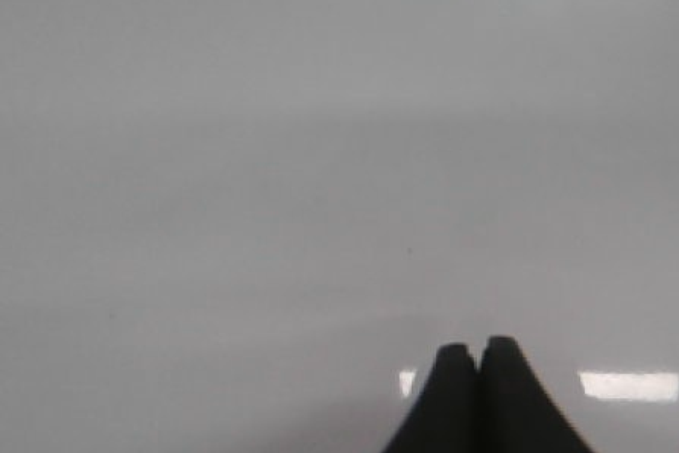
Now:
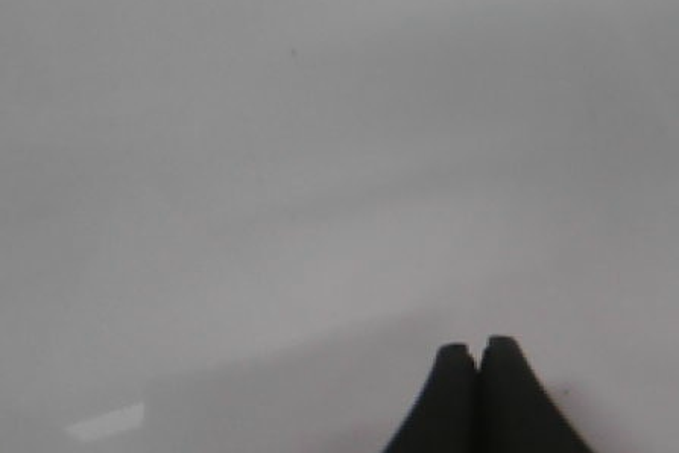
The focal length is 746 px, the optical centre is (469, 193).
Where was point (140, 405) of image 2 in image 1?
out of view
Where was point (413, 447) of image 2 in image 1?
on the gripper
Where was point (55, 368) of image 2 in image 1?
out of view
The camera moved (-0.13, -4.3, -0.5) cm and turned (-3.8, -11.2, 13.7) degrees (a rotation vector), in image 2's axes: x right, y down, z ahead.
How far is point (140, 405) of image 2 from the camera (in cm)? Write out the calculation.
Same point in image 1: out of view, so can't triangulate
Estimated depth ≈ 18.0 cm
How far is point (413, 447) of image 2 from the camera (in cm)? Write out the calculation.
Same point in image 1: it moves with the camera, so can't triangulate
Estimated depth ≈ 8.3 cm
